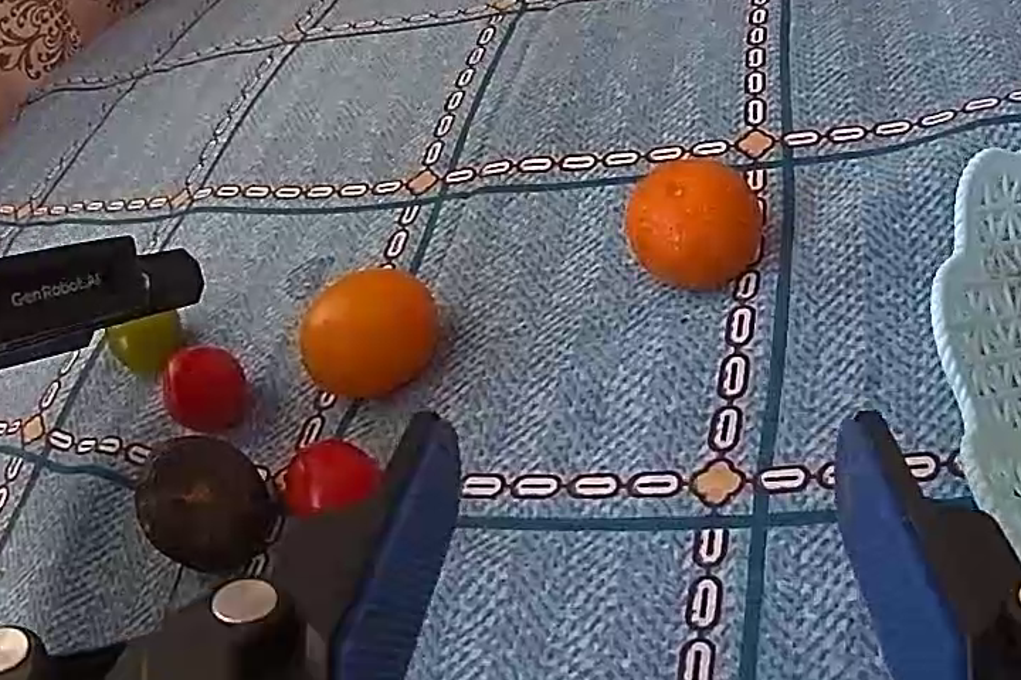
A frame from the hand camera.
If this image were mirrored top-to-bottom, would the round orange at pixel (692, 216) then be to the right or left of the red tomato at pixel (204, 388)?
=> right
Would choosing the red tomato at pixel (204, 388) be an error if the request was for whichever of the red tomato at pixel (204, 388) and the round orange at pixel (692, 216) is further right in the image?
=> yes
